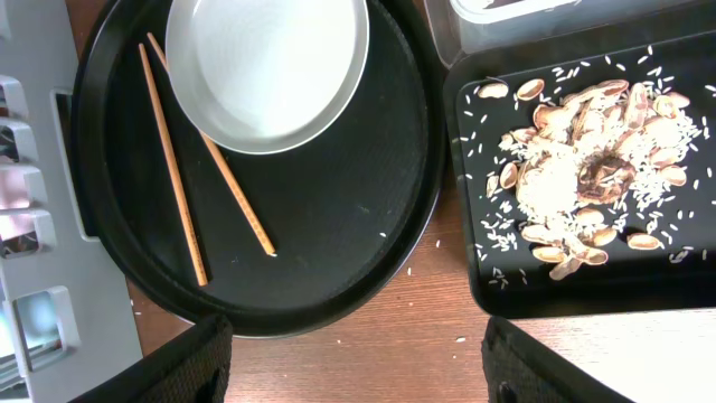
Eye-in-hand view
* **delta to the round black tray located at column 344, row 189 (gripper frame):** 1.1 cm left / 5.1 cm down / 21.9 cm forward
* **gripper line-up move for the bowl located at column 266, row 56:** 8.1 cm left / 5.4 cm up
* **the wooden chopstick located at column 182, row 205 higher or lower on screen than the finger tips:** higher
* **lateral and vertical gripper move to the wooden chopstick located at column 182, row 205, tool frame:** 16.9 cm left / 7.9 cm down
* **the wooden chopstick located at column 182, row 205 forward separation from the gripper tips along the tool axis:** 24.5 cm
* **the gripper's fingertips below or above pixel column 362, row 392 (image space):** above
